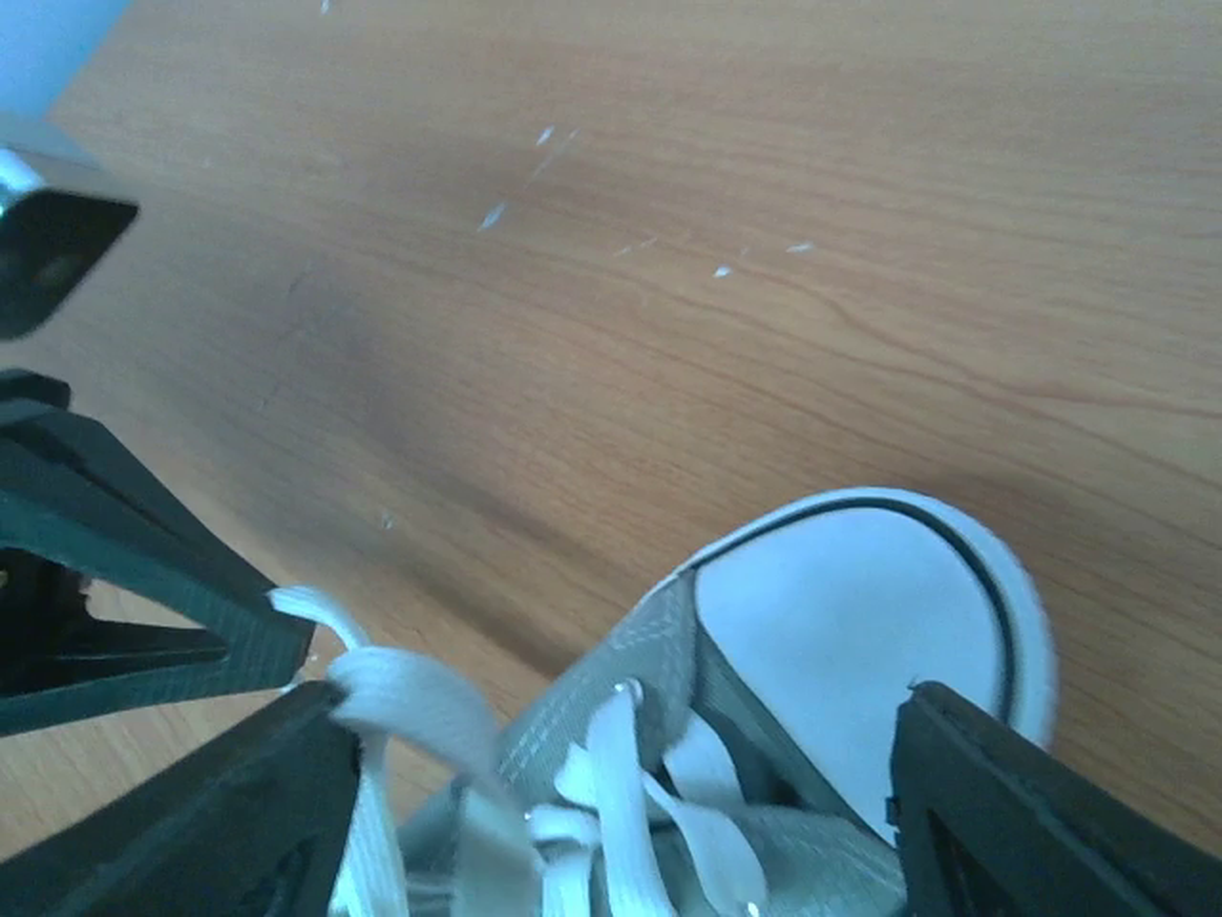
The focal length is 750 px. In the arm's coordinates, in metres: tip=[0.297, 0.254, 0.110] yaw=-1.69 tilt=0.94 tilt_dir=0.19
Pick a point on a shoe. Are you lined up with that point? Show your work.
Shoe: at (697, 772)
Where the gripper would land if lowered straight down: (727, 748)
Gap right in the picture ≈ -0.005 m
Gap up in the picture ≈ -0.005 m
Picture right, in the arm's axes = (cos(yaw), sin(yaw)) = (cos(-1.69), sin(-1.69)) = (-0.119, -0.993)
Picture up, in the arm's axes = (-sin(yaw), cos(yaw)) = (0.993, -0.119)
Move = gap right × picture right + gap up × picture up = -0.005 × (-0.119, -0.993) + (-0.005) × (0.993, -0.119) = (-0.004, 0.006) m
New position = tip + move = (0.297, 0.254) + (-0.004, 0.006) = (0.293, 0.260) m
Distance to move = √((-0.004)² + 0.006²) = 0.007 m
Lined up (within 0.02 m)? 0.007 < 0.02, so yes
